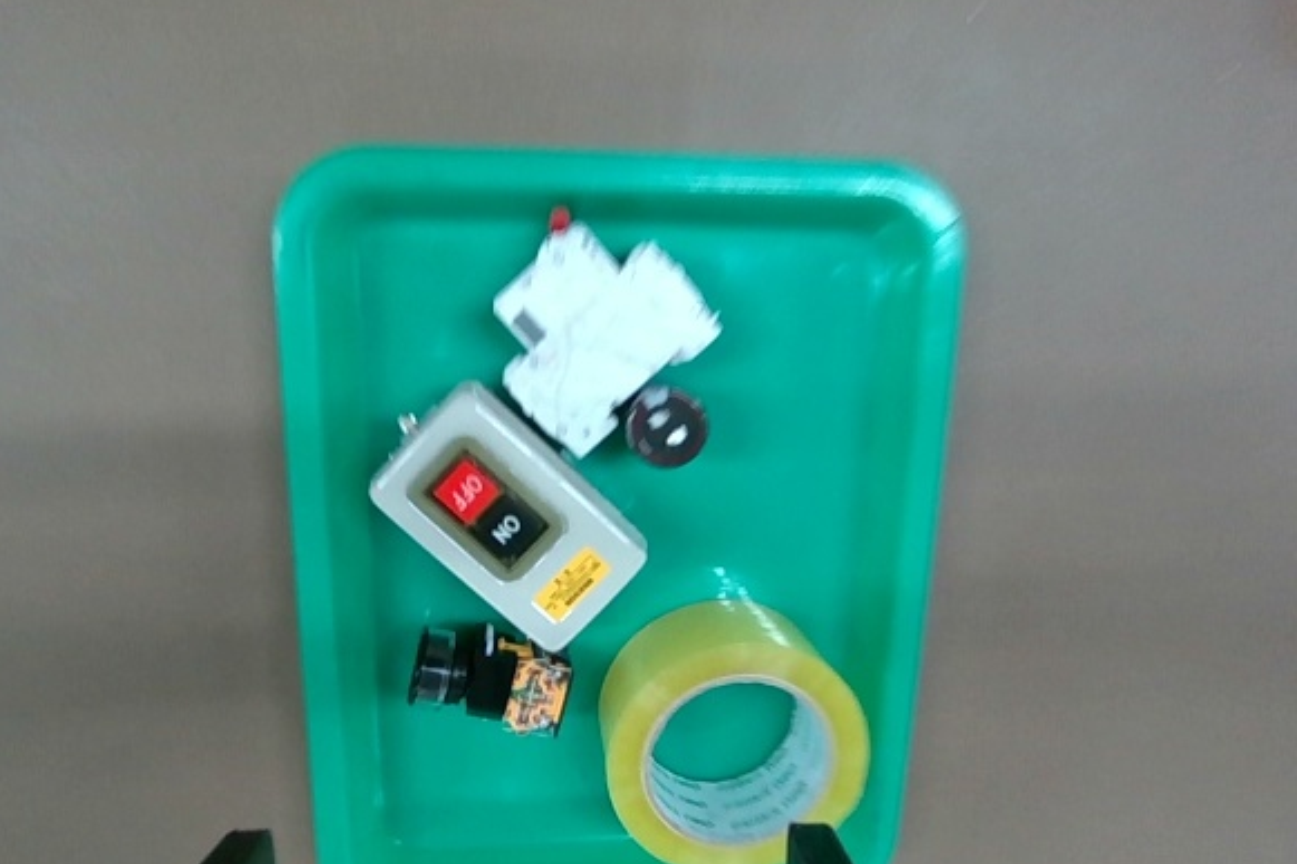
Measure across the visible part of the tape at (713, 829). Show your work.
Physical size ≈ 10.7 cm
Edges: (619, 814), (827, 664)
Apparent size = √((827 − 619)² + (814 − 664)²) = 256 px
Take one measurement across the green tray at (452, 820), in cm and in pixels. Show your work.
Physical size ≈ 26.0 cm
Edges: (295, 536), (932, 536)
Apparent size = 932 − 295 = 637 px
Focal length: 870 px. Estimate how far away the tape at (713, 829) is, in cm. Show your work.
Depth = focal length × physical size / apparent size = 870 × 10.7 / 256 = 36.4 cm
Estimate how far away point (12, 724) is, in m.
0.376
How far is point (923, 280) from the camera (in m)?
0.339
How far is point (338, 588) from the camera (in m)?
0.349
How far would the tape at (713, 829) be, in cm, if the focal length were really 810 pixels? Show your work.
Depth = focal length × physical size / apparent size = 810 × 10.7 / 256 = 33.9 cm
